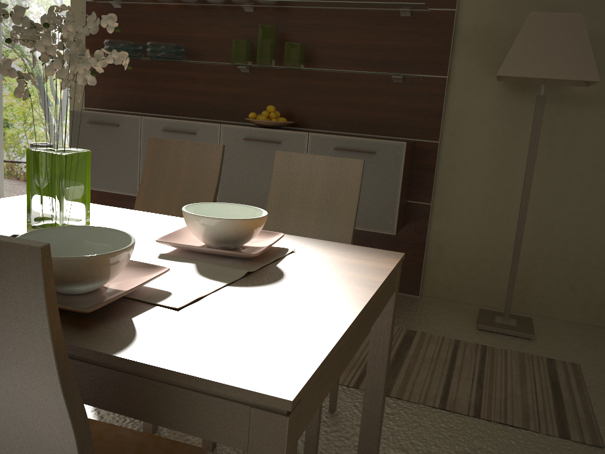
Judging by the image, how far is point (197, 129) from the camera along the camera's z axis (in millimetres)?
3898

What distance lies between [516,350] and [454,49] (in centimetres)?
185

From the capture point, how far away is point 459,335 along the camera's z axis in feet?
10.9

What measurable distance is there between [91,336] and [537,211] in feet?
10.7

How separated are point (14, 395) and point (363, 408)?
123 cm

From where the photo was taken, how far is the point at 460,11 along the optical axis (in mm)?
3605

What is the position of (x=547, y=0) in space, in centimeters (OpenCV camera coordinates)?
(145, -134, 344)

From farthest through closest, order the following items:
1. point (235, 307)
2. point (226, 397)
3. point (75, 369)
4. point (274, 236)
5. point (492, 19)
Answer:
point (492, 19) > point (274, 236) > point (235, 307) > point (75, 369) > point (226, 397)

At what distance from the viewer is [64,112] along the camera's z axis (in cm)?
483

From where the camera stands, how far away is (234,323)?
3.56ft

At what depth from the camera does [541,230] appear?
12.0 feet

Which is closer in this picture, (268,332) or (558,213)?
(268,332)

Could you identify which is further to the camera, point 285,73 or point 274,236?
point 285,73

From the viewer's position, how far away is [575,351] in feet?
10.6

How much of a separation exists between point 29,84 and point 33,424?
15.7 ft

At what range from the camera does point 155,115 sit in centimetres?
437

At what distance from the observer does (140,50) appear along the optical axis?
163 inches

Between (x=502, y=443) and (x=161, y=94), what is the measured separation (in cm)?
330

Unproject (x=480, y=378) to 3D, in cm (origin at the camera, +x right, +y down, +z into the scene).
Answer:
(84, 72, 278)

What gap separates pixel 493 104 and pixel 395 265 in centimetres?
240

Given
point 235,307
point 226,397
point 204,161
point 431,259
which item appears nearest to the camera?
point 226,397

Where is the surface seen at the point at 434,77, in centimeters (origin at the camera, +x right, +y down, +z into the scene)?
(83, -94, 368)

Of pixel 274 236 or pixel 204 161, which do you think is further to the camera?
pixel 204 161
